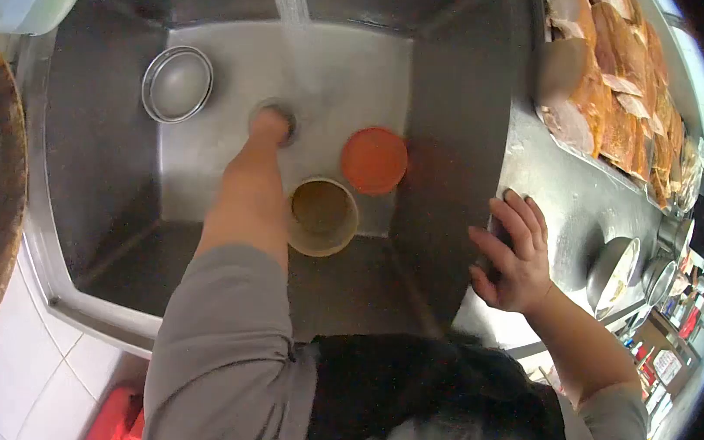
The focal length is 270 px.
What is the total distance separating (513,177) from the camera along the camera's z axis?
264mm

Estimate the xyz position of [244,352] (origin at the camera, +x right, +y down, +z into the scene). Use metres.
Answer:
(-0.068, 0.087, 0.149)

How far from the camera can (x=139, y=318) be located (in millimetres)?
255

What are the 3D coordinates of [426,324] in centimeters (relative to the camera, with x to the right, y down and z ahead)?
(11.5, 15.6, 37.0)

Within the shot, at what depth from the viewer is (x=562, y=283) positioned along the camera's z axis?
0.340m

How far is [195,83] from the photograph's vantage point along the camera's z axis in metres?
0.421

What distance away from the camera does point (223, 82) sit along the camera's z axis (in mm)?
482

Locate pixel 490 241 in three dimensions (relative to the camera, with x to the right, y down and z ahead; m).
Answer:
(0.155, 0.024, 0.269)

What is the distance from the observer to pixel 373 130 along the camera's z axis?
1.757 ft

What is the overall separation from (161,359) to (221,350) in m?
0.048

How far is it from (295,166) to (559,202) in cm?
49.9

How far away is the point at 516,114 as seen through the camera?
240mm

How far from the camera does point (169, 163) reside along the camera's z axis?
51.1 centimetres

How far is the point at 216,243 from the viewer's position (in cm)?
23.2

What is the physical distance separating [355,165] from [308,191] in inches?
4.63
